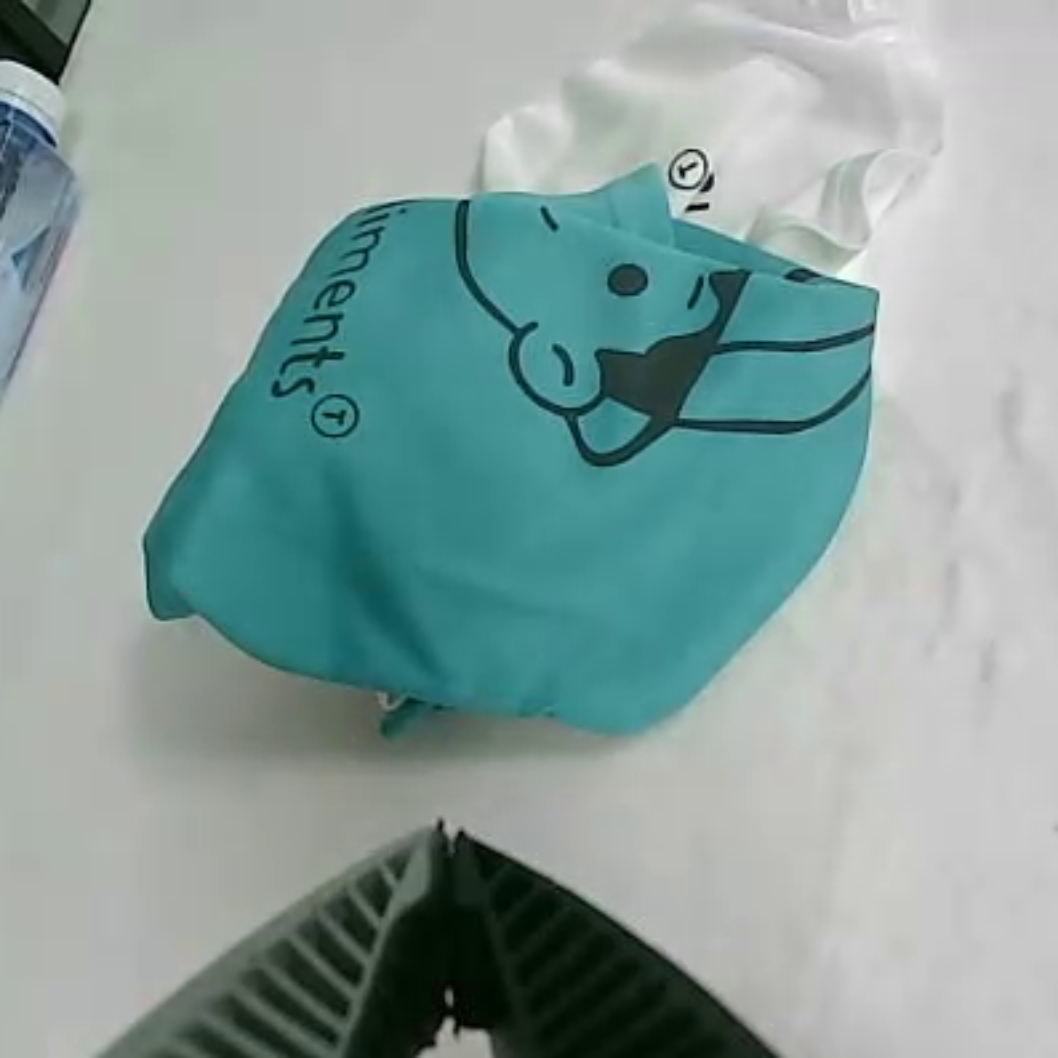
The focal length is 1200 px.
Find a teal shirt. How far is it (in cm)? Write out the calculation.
Location: (536, 441)
Edges: (273, 320), (781, 602)
Apparent size = √((781 - 273)² + (602 - 320)²) = 581 px
Actual size ≈ 15.6 cm
Distance from the camera = focal length · actual size / apparent size = 1200 · 15.6 / 581 = 32.2 cm
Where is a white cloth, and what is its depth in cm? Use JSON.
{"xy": [787, 118], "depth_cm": 34.3}
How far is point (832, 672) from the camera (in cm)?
29.1
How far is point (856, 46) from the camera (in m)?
0.335
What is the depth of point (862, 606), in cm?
29.4
